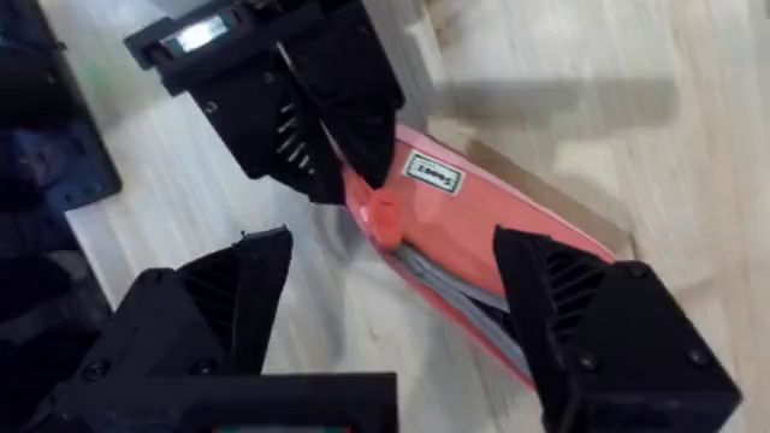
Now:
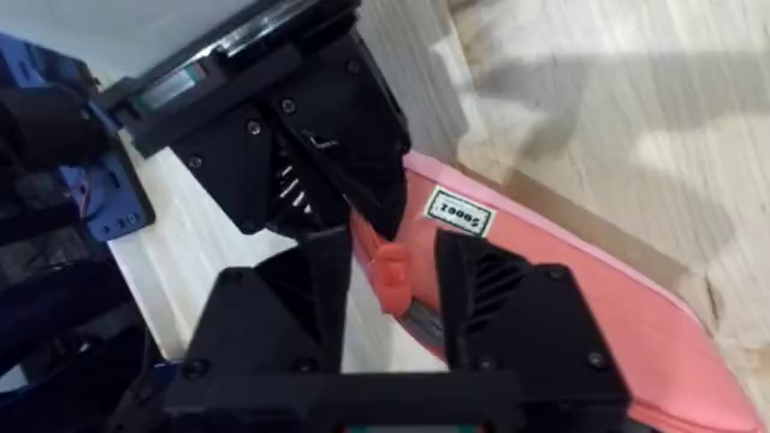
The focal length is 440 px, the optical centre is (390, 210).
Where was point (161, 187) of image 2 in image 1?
[131, 155]
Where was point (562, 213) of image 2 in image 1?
[516, 180]
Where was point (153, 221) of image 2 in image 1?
[119, 190]
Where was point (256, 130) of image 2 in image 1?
[270, 80]
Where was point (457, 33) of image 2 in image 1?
[430, 18]
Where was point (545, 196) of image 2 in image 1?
[502, 165]
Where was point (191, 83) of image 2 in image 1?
[224, 28]
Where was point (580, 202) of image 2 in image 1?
[531, 171]
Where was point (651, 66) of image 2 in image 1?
[590, 57]
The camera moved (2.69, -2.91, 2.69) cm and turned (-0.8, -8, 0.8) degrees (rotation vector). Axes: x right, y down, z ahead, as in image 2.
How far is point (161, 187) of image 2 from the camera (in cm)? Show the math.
Same point in image 1: (131, 155)
Lens distortion: small
Without the rotation = (131, 155) rotated by (0.8, 8, -0.8) degrees = (207, 156)
Disparity in x = 207 - 161 = 46 px
Pixels from centre = 207 - 390 = -183 px
Depth = (focal length * move right - pixels from centre * move ahead) / disparity = (440 * 2.69 - (-183) * 2.69) / 46 = (1183.6 - (-492.27)) / 46 = 1675.87 / 46 = 36.4 cm
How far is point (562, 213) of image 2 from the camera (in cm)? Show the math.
Same point in image 1: (516, 180)
Lens distortion: small
Without the rotation = (516, 180) rotated by (0.8, 8, -0.8) degrees = (585, 170)
Disparity in y = 170 - 213 = -43 px
Pixels from centre = 170 - 210 = -40 px
Depth = (focal length * move down - pixels from centre * move ahead) / disparity = (440 * (-2.91) - (-40) * 2.69) / (-43) = (-1280.4 - (-107.6)) / (-43) = -1172.8 / (-43) = 27.3 cm
